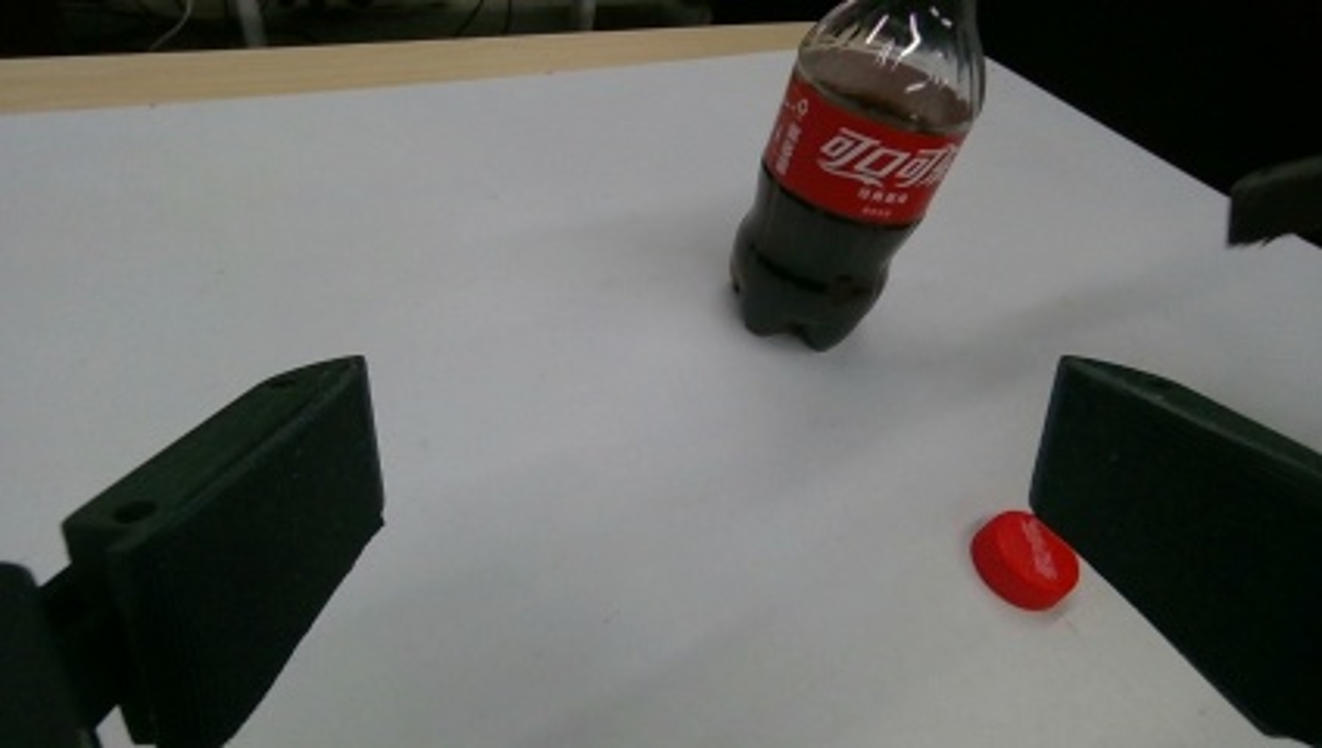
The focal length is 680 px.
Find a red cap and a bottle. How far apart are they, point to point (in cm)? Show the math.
Red cap: at (1027, 562), depth ≈ 20.7 cm
Bottle: at (883, 91), depth ≈ 19.8 cm
Gap in the image plane ≈ 14.9 cm
Depth gap = 20.7 - 19.8 = 0.9 cm
Straight-line distance = √(gap in the image plane² + depth gap²) = √(14.9² + 0.9²) = 14.9 cm
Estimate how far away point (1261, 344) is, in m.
0.349
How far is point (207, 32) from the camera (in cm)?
144.3
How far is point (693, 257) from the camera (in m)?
0.300
